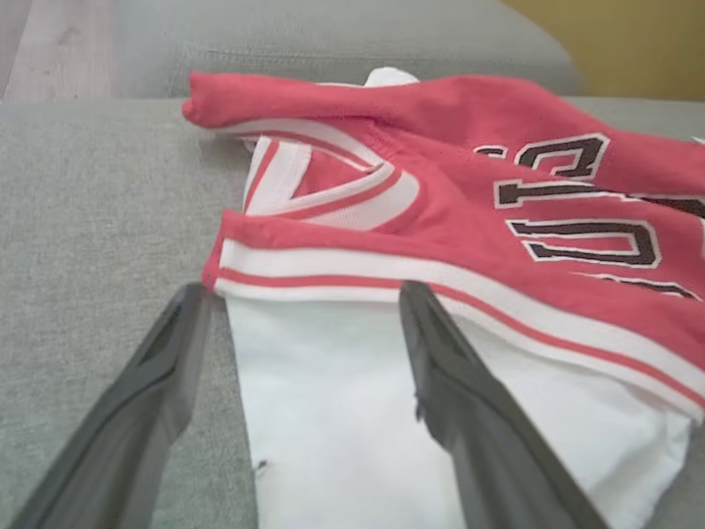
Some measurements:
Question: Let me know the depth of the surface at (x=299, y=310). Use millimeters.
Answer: The surface at (x=299, y=310) sits about 142 millimeters away.

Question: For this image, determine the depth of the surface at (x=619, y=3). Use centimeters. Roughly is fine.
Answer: Looks like 65 centimeters.

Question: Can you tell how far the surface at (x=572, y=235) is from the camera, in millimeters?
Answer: It's about 218 millimeters away.

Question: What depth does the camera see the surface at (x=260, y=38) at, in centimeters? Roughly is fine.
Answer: Somewhere near 47 centimeters.

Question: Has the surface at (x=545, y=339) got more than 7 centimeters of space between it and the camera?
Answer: yep

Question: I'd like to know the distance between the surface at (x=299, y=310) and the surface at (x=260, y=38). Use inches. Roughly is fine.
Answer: That's roughly 16 inches.

